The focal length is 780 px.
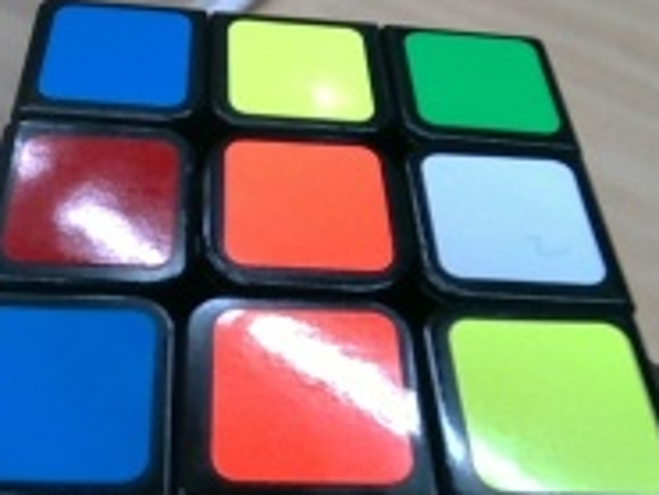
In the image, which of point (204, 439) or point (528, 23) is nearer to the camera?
point (204, 439)

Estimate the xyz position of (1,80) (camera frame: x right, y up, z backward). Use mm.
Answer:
(-90, 47, -205)

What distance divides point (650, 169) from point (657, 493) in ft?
0.519

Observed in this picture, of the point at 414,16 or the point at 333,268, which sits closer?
the point at 333,268

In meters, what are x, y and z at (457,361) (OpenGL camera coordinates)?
(0.010, -0.010, -0.067)

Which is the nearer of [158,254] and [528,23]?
[158,254]

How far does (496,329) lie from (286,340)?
18 mm

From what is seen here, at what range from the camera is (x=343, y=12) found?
0.241 metres

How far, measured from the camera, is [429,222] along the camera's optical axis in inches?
2.98

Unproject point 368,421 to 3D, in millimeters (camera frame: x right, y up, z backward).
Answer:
(3, -14, -62)

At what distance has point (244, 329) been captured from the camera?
0.065 meters

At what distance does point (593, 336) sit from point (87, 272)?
0.044 meters

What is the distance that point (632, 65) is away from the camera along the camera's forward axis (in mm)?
236

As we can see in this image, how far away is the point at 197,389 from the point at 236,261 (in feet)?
0.044

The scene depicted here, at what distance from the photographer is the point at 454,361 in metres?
0.067

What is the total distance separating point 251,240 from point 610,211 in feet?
0.471

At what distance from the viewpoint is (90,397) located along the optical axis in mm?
59

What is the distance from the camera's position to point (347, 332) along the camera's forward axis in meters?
0.067

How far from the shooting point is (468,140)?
0.273 feet

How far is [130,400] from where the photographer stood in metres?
0.059

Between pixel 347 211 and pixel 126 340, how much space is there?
2.5 centimetres
